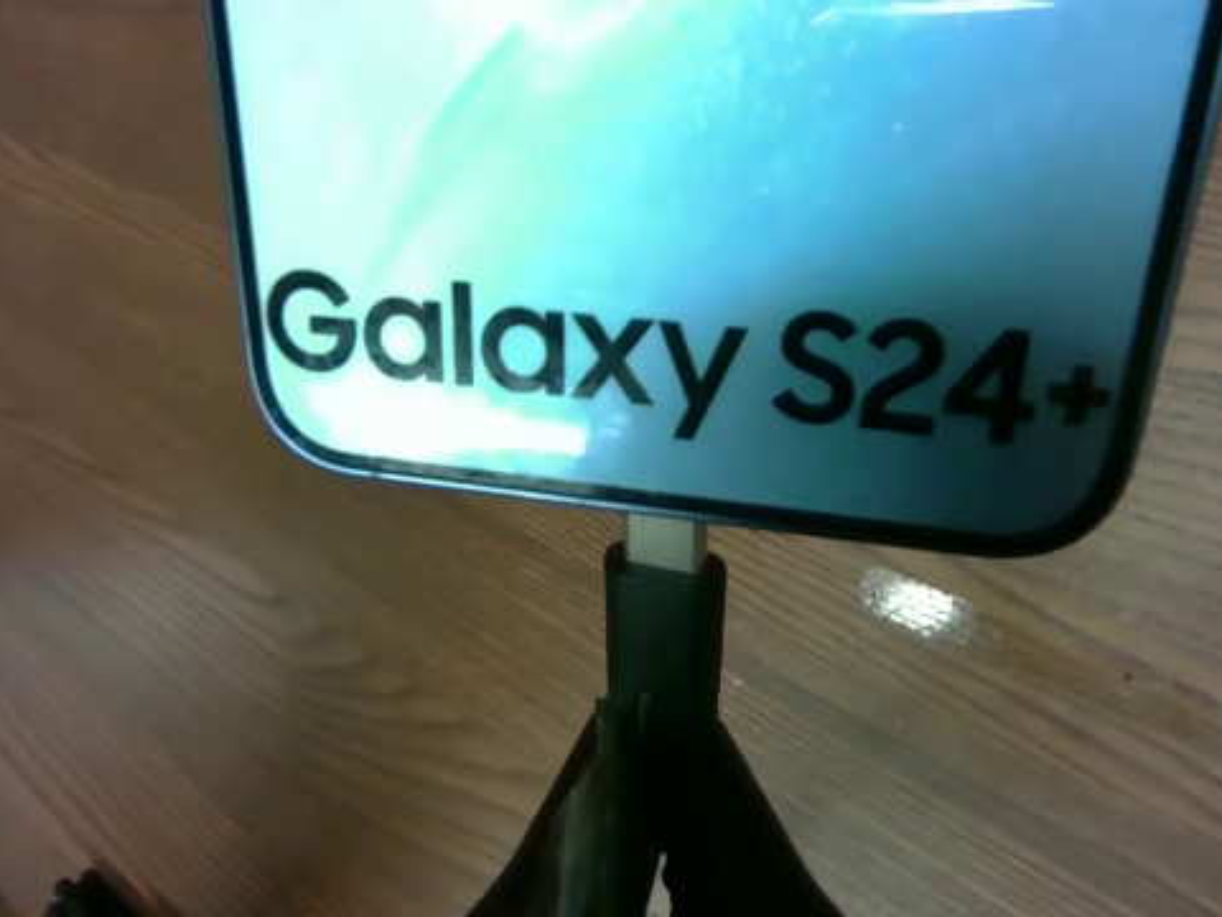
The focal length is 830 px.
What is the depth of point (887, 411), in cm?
6.3
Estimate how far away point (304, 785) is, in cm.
41.5
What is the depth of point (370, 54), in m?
0.061
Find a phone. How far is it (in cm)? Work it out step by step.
Location: (714, 258)
Edge pixels: (240, 277), (1177, 277)
Size in pixels = 1177 - 240 = 937 px
Actual size ≈ 7.2 cm
Depth = focal length × actual size / size in pixels = 830 × 7.2 / 937 = 6.4 cm
